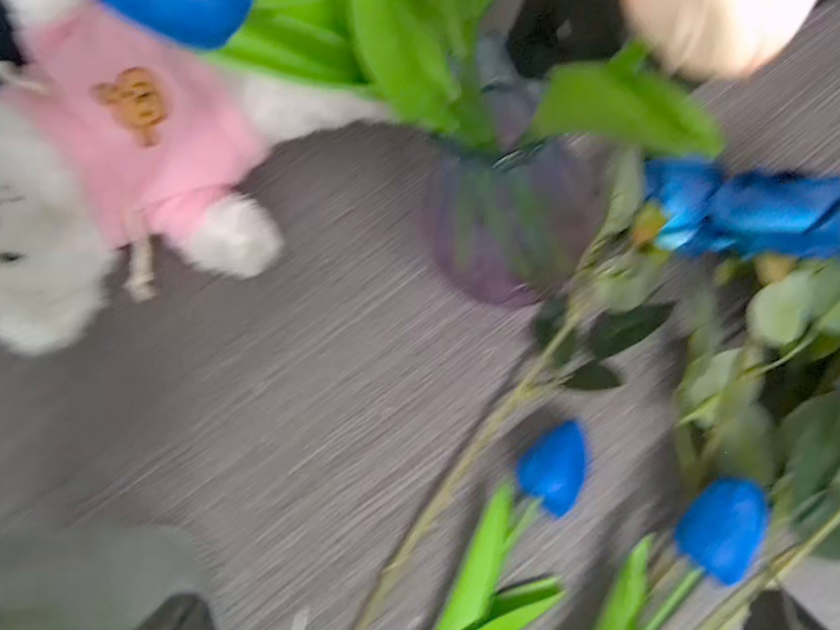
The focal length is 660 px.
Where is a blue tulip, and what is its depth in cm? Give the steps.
Location: (727, 519)
Opposite edges: (702, 569), (747, 481)
Size in the image = √((747 − 702)² + (569 − 481)²) = 99 px
Real size ≈ 4.1 cm
Depth = focal length × real size / size in the image = 660 × 4.1 / 99 = 27.3 cm
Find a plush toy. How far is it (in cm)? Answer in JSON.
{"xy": [114, 140], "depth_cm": 36.9}
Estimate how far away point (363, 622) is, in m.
0.34
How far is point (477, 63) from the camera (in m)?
0.26
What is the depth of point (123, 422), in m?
0.39
